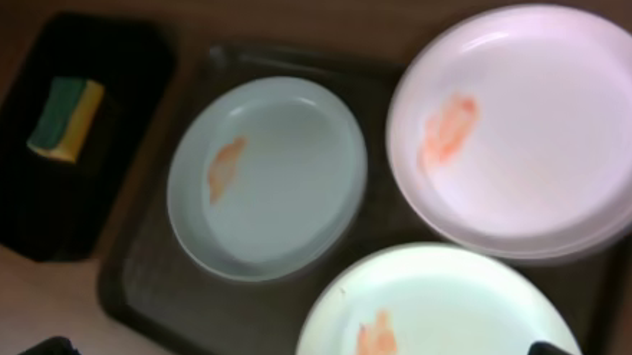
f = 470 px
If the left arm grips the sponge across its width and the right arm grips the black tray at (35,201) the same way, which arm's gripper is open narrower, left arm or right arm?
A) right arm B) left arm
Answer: B
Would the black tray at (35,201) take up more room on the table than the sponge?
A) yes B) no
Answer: A
